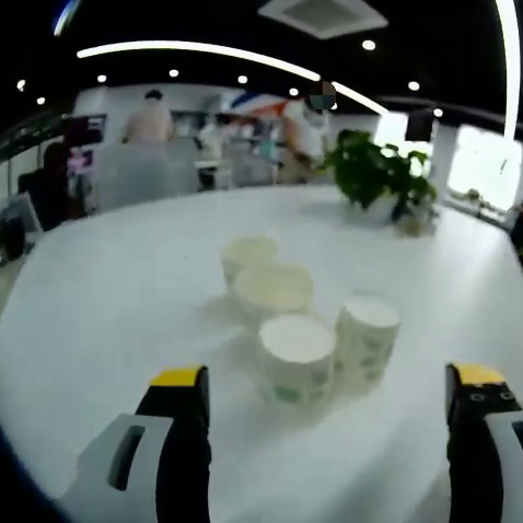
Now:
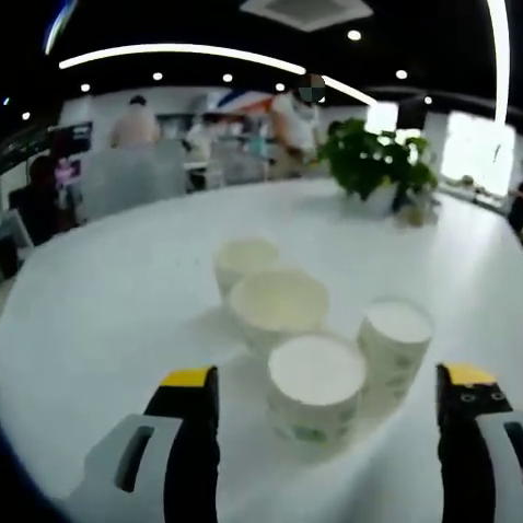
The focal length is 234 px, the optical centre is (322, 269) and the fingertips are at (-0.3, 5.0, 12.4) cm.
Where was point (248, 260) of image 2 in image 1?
[253, 254]
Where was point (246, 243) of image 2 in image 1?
[252, 240]
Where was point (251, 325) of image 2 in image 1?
[252, 305]
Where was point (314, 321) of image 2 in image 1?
[304, 306]
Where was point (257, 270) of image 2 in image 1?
[262, 262]
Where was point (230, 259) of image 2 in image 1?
[236, 253]
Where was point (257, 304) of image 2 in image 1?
[260, 289]
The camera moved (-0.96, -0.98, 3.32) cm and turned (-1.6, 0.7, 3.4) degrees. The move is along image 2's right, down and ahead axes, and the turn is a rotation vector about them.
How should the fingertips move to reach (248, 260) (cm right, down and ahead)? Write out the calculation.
Match in image 1: (253, 254)
Lens distortion: small
Without the rotation = (253, 254) rotated by (1.6, -0.7, -3.4) degrees = (249, 252)
Disparity in y = 252 - 260 = -8 px, too small to triangulate
Estimated depth ≈ 21.8 cm
Right of the camera ≈ -7.1 cm
Down from the camera ≈ -0.8 cm
From the fingertips = (right, down, depth) - fingertips = (-7.1, -0.8, 21.8) - (-0.3, 5.0, 12.4) = (-6.8, -5.8, 9.4) cm
Between the fingers? no
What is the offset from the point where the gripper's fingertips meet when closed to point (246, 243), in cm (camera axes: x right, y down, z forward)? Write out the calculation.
Match in image 1: (252, 240)
Lens distortion: small
Without the rotation = (252, 240) rotated by (1.6, -0.7, -3.4) degrees = (247, 238)
Disparity in y = 238 - 243 = -5 px, too small to triangulate
Estimated depth ≈ 24.0 cm
Right of the camera ≈ -8.1 cm
Down from the camera ≈ -2.8 cm
From the fingertips = (right, down, depth) - fingertips = (-8.1, -2.8, 24.0) - (-0.3, 5.0, 12.4) = (-7.8, -7.8, 11.6) cm
Between the fingers? no
